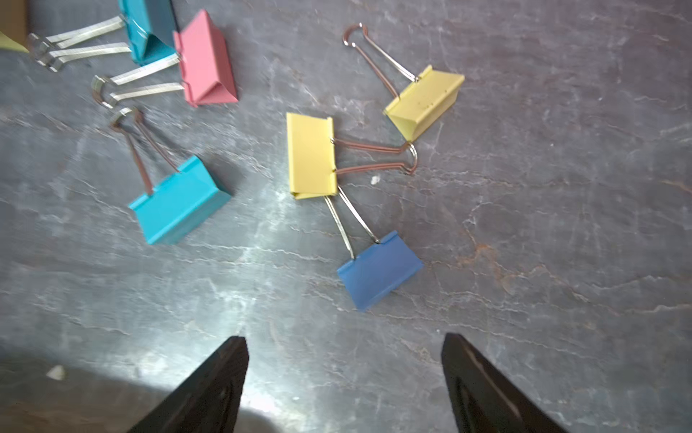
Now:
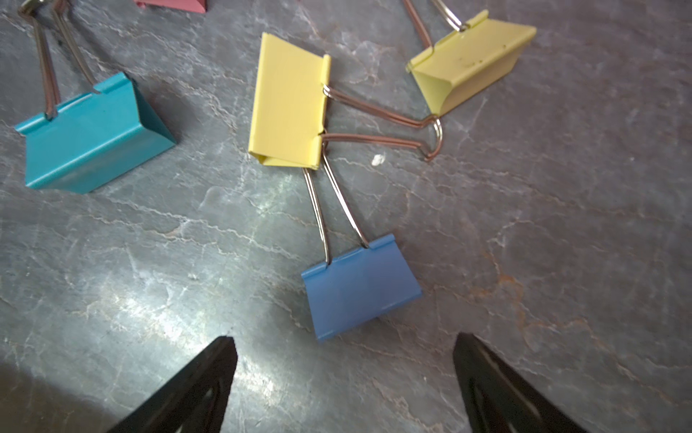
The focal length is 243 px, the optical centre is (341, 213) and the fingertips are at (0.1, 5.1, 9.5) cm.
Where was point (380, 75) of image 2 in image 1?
[366, 121]
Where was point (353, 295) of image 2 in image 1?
[377, 277]
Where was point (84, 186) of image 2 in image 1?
[175, 238]
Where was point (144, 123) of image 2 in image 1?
[218, 187]
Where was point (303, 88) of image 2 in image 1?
[318, 142]
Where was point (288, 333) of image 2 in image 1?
[334, 316]
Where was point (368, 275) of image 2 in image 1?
[383, 263]
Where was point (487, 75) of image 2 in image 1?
[439, 109]
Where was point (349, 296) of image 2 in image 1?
[374, 278]
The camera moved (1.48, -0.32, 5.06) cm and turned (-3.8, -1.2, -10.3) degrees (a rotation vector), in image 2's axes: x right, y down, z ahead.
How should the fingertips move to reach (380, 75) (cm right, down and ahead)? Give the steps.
Match in image 1: (366, 121)
Lens distortion: small
With the camera's turn undone = (366, 121) rotated by (3.8, 1.2, 10.3) degrees = (390, 109)
Parallax in y = 109 - 75 = 34 px
Pixels from centre = 109 - 213 = -104 px
Depth = (focal length × move down - pixels from centre × move ahead) / parallax = (243 × (-0.32) - (-104) × 5.06) / 34 = (-77.76 - (-526.24)) / 34 = 448.48 / 34 = 13.2 cm
Right of the camera ≈ 2.1 cm
Down from the camera ≈ -7.0 cm
From the fingertips = (right, down, depth) - fingertips = (2.1, -7.0, 13.2) - (0.1, 5.1, 9.5) = (2.0, -12.1, 3.7) cm
Between the fingers? no
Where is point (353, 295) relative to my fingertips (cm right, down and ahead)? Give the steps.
Match in image 1: (377, 277)
Lens distortion: small
With the camera's turn undone = (377, 277) rotated by (3.8, 1.2, 10.3) degrees = (371, 266)
Parallax in y = 266 - 295 = -29 px
Pixels from centre = 266 - 213 = 53 px
Depth = (focal length × move down - pixels from centre × move ahead) / parallax = (243 × (-0.32) - 53 × 5.06) / (-29) = (-77.76 - 268.18) / (-29) = -345.94 / (-29) = 11.9 cm
Right of the camera ≈ 0.6 cm
Down from the camera ≈ 3.7 cm
From the fingertips = (right, down, depth) - fingertips = (0.6, 3.7, 11.9) - (0.1, 5.1, 9.5) = (0.5, -1.4, 2.4) cm
Between the fingers? no
